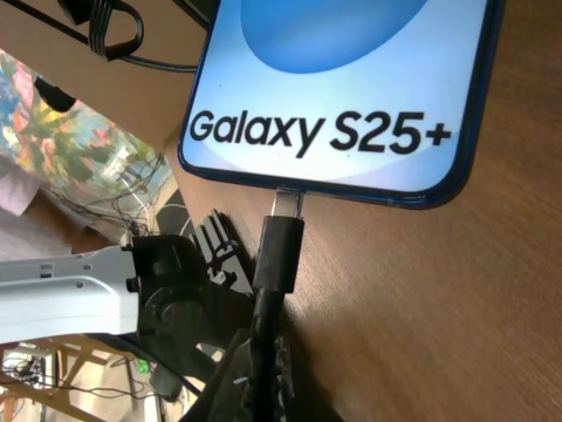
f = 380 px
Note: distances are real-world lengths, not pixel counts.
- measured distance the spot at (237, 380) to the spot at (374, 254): 33.1 cm.
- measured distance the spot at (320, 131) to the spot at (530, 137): 32.7 cm.
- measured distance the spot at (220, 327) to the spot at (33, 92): 222.1 cm.
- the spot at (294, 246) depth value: 9.5 cm.
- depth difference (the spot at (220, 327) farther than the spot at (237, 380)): 30.7 cm.
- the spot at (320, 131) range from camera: 8.4 cm.
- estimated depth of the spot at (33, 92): 201.4 cm.
